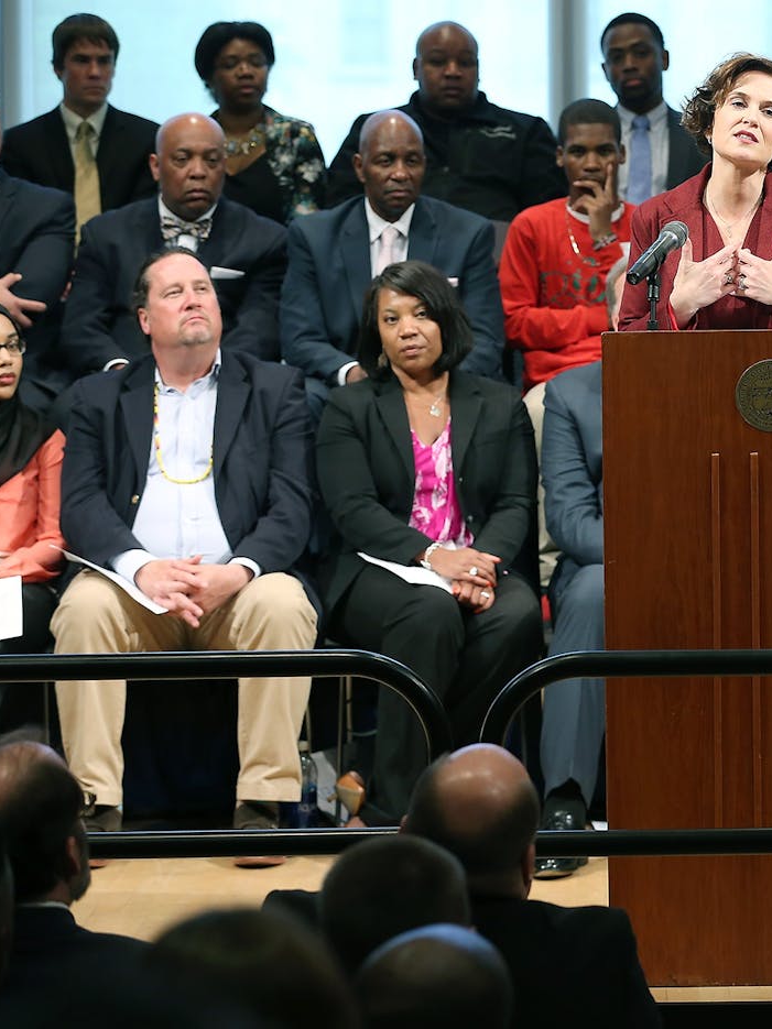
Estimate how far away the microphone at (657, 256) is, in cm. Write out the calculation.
Edges: (627, 281), (686, 223)
Physical size across the line of sight ≈ 13.6 cm
Size in the image = √((686 − 627)² + (281 − 223)²) = 83 px
Focal length ≈ 4040 px
Depth = focal length × physical size / size in the image = 4040 × 13.6 / 83 = 662.0 cm
